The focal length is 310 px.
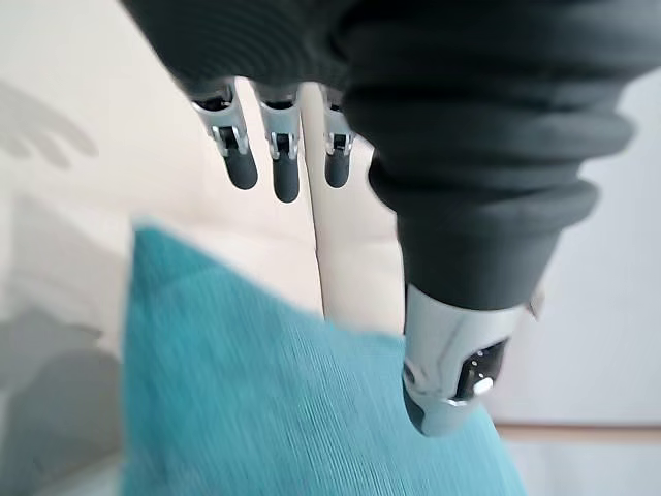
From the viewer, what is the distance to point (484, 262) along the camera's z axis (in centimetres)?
6.0

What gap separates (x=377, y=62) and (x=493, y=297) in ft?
0.163

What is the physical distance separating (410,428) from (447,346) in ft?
0.268

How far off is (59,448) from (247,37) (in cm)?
19.6

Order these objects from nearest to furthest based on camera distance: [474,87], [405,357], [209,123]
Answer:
1. [474,87]
2. [405,357]
3. [209,123]

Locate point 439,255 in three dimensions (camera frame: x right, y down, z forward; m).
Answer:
(0.021, 0.000, 0.062)

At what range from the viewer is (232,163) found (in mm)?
155

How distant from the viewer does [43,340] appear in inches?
5.88

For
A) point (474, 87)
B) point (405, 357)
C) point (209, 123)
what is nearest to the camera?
point (474, 87)

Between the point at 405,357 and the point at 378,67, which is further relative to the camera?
the point at 405,357

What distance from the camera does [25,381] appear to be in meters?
0.141

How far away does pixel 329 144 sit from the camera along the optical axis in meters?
0.153

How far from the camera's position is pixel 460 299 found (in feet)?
0.213

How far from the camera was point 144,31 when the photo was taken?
72mm

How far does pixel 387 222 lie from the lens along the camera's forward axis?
1.847 ft

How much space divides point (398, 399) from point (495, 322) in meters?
0.087

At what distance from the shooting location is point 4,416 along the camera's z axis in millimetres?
132

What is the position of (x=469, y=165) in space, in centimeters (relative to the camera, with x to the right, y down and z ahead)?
(2.3, -1.6, 5.4)

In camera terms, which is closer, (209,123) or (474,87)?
(474,87)

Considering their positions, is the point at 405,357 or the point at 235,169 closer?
the point at 405,357

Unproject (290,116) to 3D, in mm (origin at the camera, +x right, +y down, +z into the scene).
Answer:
(-22, -66, 147)

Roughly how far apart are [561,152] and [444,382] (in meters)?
0.058
